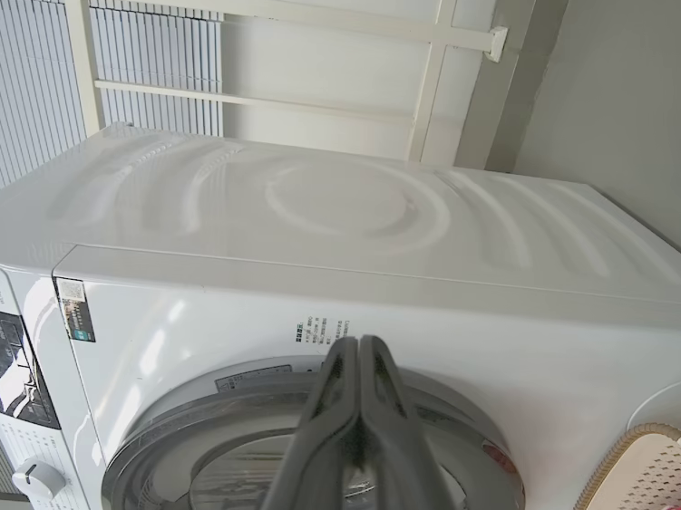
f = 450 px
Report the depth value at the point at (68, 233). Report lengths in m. Looks like 0.430 m.
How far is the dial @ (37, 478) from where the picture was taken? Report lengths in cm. Depth: 51.3 cm.
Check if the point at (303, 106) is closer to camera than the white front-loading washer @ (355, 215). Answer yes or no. No
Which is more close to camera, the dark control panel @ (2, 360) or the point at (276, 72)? I'd say the dark control panel @ (2, 360).
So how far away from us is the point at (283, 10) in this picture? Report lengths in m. Depth: 1.088 m.
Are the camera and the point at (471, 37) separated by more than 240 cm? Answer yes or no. No
